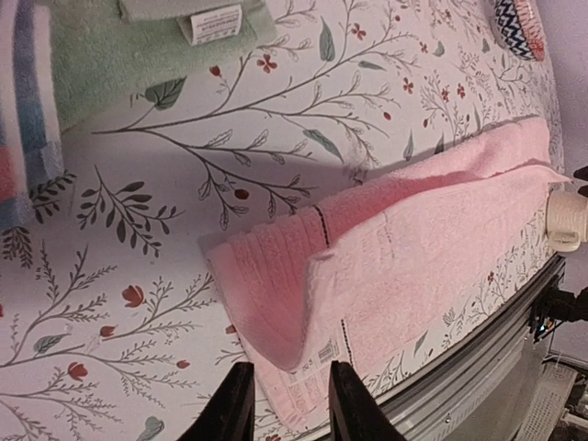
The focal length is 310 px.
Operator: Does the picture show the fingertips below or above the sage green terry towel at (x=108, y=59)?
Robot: below
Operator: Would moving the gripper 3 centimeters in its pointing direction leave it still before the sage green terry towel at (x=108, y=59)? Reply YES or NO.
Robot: YES
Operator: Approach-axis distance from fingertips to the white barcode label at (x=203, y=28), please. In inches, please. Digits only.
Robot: 3.6
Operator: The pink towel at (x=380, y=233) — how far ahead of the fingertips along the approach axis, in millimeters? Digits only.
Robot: 69
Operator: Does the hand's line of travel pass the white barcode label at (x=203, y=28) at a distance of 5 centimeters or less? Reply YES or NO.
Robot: NO
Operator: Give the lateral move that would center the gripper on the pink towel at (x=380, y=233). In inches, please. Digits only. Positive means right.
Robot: 1.7
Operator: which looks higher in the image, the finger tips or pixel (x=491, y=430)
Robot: the finger tips
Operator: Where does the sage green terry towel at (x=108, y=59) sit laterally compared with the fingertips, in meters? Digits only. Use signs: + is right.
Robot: -0.080
